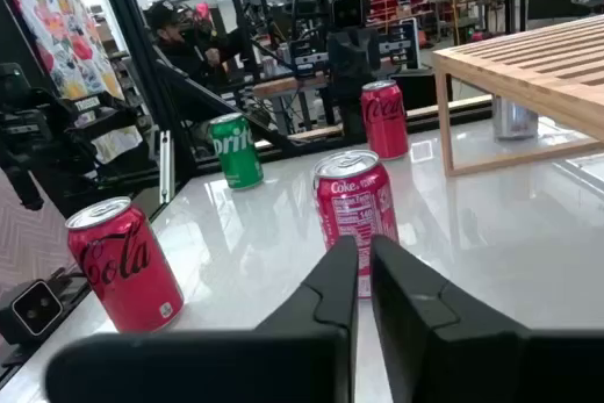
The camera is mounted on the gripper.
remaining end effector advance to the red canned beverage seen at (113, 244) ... 7.4 inches
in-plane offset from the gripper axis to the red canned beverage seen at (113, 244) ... Left by 7.6 inches, down by 3.8 inches
